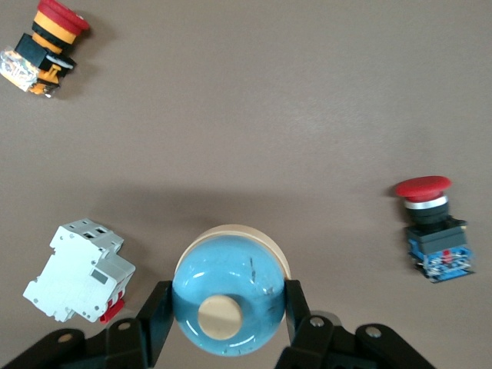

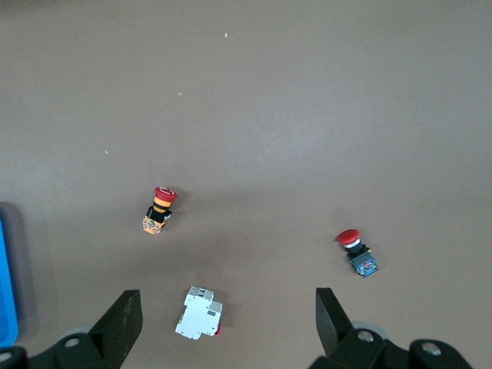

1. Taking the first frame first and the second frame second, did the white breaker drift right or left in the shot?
right
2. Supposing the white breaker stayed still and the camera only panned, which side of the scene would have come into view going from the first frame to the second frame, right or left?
left
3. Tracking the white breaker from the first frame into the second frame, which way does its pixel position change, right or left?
right
